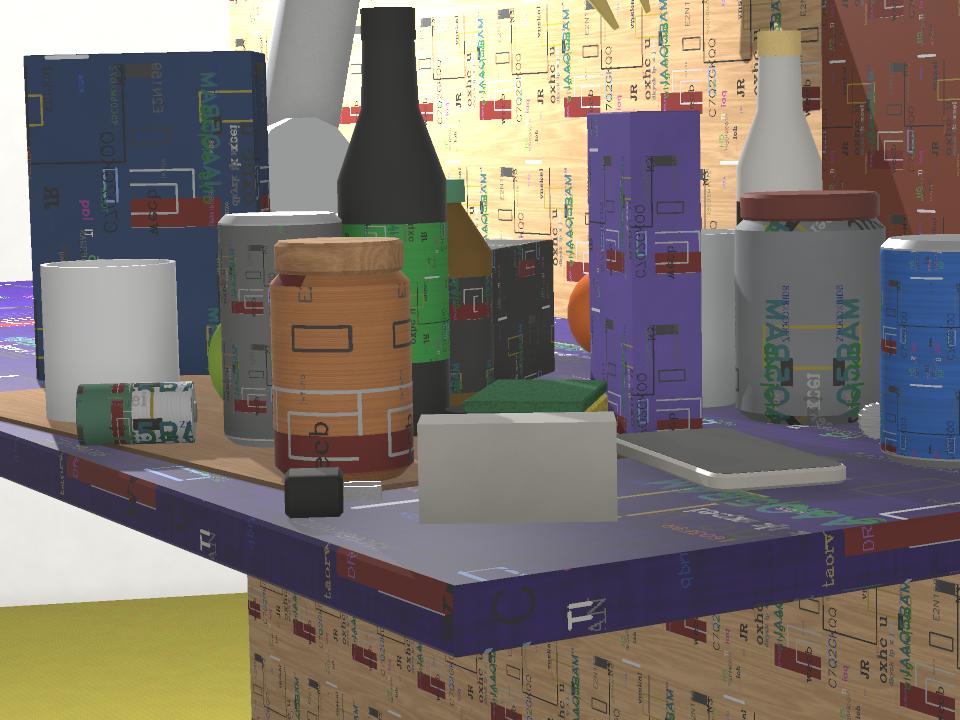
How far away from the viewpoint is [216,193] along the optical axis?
1451mm

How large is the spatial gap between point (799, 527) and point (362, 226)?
35.2cm

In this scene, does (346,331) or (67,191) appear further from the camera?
(67,191)

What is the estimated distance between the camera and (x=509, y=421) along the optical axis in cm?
90.5

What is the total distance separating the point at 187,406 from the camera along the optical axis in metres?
1.123

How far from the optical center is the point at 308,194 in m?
1.678

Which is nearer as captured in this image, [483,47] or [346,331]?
[346,331]

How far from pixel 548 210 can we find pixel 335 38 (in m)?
0.423

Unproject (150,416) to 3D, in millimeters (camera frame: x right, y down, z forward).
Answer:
(-175, 30, 1122)

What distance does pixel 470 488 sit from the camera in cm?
90.3

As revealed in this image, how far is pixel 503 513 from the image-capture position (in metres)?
0.903

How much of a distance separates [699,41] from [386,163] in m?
0.756

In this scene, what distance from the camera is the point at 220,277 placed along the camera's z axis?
1.126m

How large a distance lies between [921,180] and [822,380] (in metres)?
0.150

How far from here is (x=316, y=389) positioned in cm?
98.6

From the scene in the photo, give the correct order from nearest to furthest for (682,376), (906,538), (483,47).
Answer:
(906,538), (682,376), (483,47)

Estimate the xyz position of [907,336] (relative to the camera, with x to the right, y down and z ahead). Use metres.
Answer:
(0.207, -0.011, 1.026)
